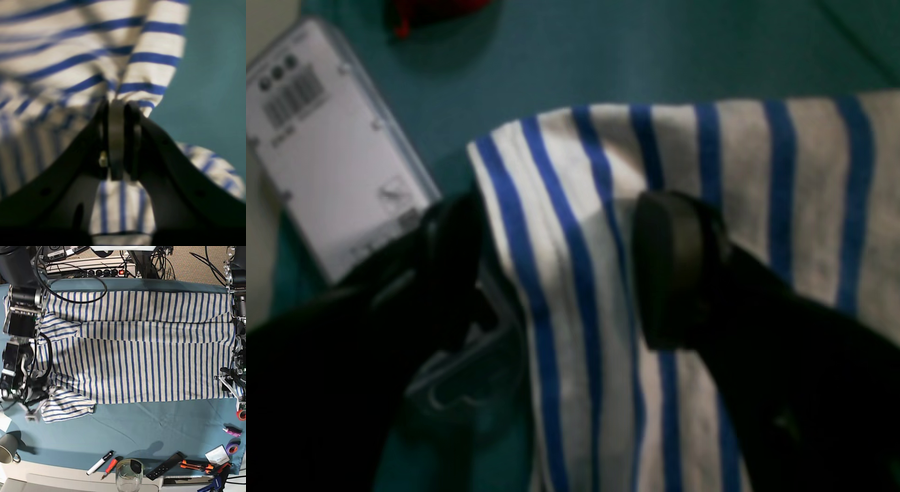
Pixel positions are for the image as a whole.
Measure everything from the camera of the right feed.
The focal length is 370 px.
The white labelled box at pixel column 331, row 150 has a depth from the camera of 13 centimetres.
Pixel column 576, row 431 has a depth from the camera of 13 centimetres.
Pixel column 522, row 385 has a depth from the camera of 13 centimetres.
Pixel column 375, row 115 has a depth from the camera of 12 centimetres.
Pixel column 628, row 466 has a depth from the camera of 12 centimetres.
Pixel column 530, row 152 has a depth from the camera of 12 centimetres.
